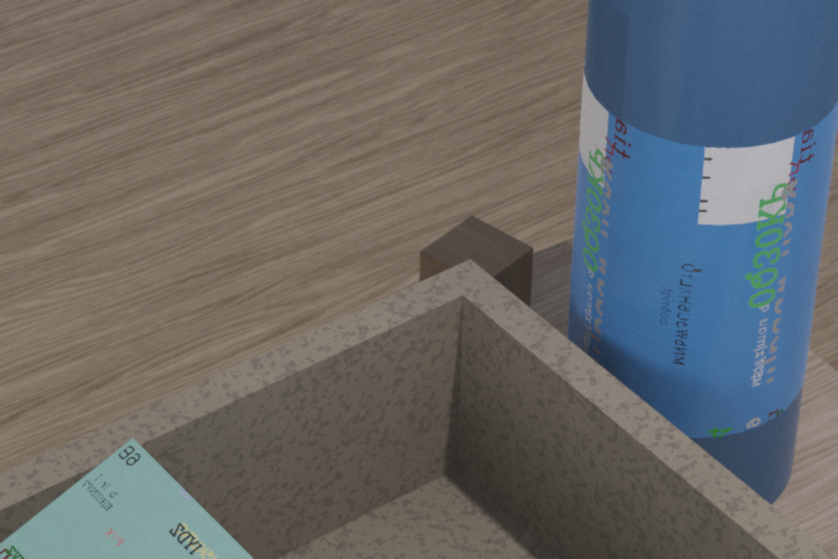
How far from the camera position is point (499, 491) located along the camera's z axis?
0.901m

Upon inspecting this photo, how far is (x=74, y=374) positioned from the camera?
1.988m

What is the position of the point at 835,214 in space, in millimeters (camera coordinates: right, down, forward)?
(315, -49, 2146)

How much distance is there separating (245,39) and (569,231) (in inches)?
14.09

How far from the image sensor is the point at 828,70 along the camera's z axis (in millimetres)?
808

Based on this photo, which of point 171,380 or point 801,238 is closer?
point 801,238

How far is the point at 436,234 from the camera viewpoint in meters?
2.119

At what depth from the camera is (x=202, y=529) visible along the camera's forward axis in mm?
761

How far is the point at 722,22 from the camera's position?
784 millimetres

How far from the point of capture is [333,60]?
2297mm

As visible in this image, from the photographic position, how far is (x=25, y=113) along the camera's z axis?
2.233m

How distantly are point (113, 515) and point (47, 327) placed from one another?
1.269 metres

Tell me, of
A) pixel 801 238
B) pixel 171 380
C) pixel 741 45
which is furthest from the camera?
pixel 171 380

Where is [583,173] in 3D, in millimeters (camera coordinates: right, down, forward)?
(49, -32, 849)

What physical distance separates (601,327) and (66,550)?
190mm

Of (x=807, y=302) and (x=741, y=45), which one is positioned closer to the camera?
(x=741, y=45)

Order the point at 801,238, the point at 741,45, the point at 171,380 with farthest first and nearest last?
1. the point at 171,380
2. the point at 801,238
3. the point at 741,45

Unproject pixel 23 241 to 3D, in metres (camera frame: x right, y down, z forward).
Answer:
(-0.293, -0.028, 2.105)

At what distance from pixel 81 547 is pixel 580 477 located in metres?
0.166

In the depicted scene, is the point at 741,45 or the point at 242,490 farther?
the point at 242,490

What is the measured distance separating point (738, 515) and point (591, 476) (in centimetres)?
6.6

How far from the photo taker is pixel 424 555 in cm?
88.7

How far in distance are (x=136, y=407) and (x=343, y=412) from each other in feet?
3.636
